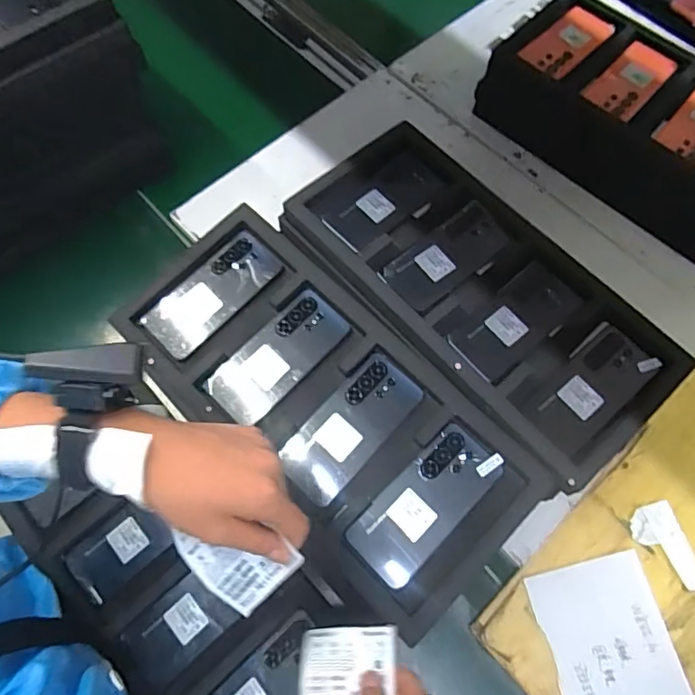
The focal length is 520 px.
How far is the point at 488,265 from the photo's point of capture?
0.654 meters

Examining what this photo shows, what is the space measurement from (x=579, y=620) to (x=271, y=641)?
0.356 metres

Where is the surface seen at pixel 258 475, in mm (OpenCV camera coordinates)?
(-62, 88, 359)

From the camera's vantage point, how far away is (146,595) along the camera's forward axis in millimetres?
597

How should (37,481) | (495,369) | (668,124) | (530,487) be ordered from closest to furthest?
(37,481), (530,487), (495,369), (668,124)

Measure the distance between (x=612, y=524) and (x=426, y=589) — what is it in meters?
0.288

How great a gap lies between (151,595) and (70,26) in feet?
2.164

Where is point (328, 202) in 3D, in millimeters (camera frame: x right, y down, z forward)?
(-25, -189, 677)

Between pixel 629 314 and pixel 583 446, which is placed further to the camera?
pixel 629 314

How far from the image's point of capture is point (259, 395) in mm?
586

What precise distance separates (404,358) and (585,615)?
1.210 ft

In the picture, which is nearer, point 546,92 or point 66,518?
point 66,518

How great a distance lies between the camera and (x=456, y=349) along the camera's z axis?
602mm

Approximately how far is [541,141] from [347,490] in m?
0.631

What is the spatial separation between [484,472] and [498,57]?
0.645m

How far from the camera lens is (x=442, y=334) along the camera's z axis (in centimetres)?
60.9

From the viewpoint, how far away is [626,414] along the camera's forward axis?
576 millimetres

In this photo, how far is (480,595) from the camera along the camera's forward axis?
0.625 meters

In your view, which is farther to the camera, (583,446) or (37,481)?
(583,446)

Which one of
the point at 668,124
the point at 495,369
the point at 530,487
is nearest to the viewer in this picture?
the point at 530,487

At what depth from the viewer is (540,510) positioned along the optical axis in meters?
0.642

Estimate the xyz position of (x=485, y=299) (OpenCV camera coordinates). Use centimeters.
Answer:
(16.8, -5.8, 63.1)

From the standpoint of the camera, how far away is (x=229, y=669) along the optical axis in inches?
22.56
